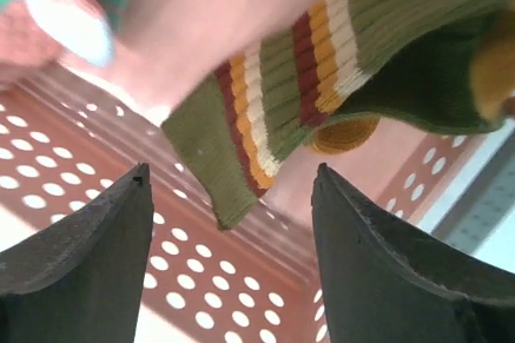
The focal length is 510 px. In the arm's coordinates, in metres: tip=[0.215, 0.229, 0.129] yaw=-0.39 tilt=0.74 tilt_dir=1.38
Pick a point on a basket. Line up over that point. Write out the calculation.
Basket: at (40, 142)
Where the gripper would land: (259, 134)
Offset right in the picture: about -0.116 m
Offset up in the picture: about -0.014 m
Picture right, in the arm's axes = (cos(yaw), sin(yaw)) = (cos(-0.39), sin(-0.39)) = (0.925, -0.380)
Picture up, in the arm's axes = (-sin(yaw), cos(yaw)) = (0.380, 0.925)
Move = offset right * picture right + offset up * picture up = -0.116 * (0.925, -0.380) + (-0.014) * (0.380, 0.925) = (-0.113, 0.031) m
Goal = tip + move = (0.215, 0.229) + (-0.113, 0.031) = (0.102, 0.260) m
Distance to move = sqrt((-0.113)^2 + 0.031^2) = 0.117 m
Already lined up (within 0.02 m)? 0.117 >= 0.02, so no
